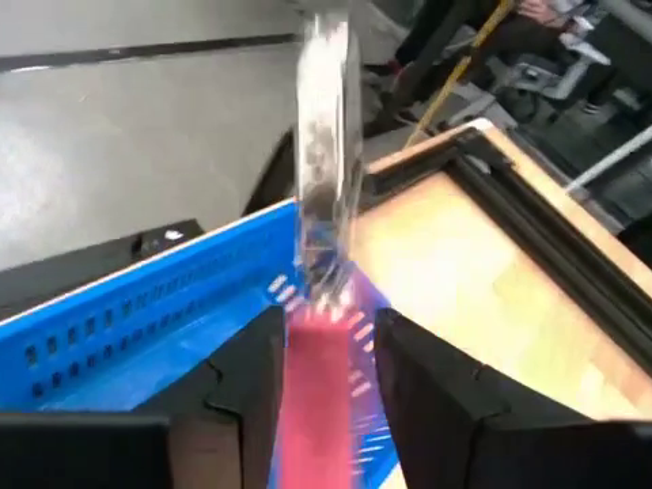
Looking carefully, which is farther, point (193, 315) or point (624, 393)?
point (624, 393)

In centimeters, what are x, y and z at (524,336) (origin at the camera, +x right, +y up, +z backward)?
(14.7, -6.9, -34.1)

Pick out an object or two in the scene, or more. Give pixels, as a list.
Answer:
- pink-handled pliers [322,272]

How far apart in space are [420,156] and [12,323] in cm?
33.4

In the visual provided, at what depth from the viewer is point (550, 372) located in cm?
32.8

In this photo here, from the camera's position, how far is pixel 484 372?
0.243 feet

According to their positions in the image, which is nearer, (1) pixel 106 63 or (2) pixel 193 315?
(2) pixel 193 315

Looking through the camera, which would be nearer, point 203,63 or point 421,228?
point 421,228

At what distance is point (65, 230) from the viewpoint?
106.2cm

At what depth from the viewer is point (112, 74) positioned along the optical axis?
148.5 cm

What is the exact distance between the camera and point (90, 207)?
113.6 cm

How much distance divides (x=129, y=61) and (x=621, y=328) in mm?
1711

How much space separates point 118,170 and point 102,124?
19.8 cm

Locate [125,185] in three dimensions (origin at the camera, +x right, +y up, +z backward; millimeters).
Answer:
(-586, 173, -1235)

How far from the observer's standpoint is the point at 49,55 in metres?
1.394

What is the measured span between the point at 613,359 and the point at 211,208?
1.155 meters

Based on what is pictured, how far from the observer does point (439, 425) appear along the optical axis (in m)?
0.071

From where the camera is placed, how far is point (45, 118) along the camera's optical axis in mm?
1232
